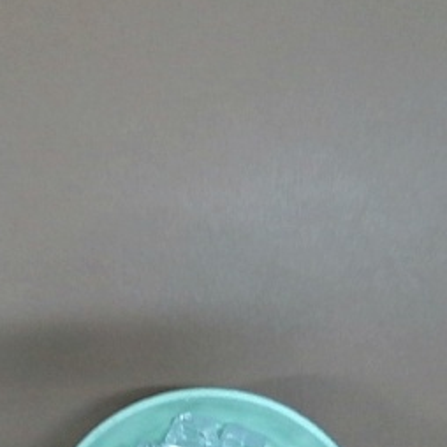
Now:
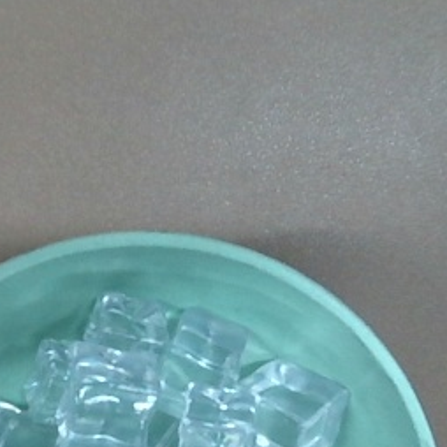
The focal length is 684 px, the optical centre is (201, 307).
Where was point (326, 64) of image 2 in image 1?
[314, 274]
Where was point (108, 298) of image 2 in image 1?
[182, 416]
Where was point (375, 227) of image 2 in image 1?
[345, 372]
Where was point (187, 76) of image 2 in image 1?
[230, 280]
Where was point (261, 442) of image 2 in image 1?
out of view
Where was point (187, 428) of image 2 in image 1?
out of view
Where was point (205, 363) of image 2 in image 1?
out of view
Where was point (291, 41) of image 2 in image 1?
[293, 260]
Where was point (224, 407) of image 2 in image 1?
out of view
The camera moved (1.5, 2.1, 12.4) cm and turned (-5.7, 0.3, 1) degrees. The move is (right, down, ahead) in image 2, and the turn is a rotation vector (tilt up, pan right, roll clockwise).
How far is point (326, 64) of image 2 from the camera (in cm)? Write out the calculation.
In image 1: (314, 274)
Lens distortion: small
Corrected for the turn = (314, 274) rotated by (5.7, -0.3, -1) degrees = (310, 203)
Shift in y = 203 - 64 = 139 px
Pixels from centre = 203 - 307 = -104 px
Depth = (focal length × move down - pixels from centre × move ahead) / shift = (684 × 2.1 - (-104) × 12.4) / 139 = (1436.4 - (-1289.6)) / 139 = 2726 / 139 = 19.6 cm
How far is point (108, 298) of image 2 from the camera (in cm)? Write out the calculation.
In image 1: (182, 416)
Lens distortion: small
Corrected for the turn = (182, 416) rotated by (5.7, -0.3, -1) degrees = (180, 347)
Shift in x = 180 - 108 = 72 px
Pixels from centre = 180 - 201 = -21 px
Depth = (focal length × move right - pixels from centre × move ahead) / shift = (684 × 1.5 - (-21) × 12.4) / 72 = (1026 - (-260.4)) / 72 = 1286.4 / 72 = 17.9 cm
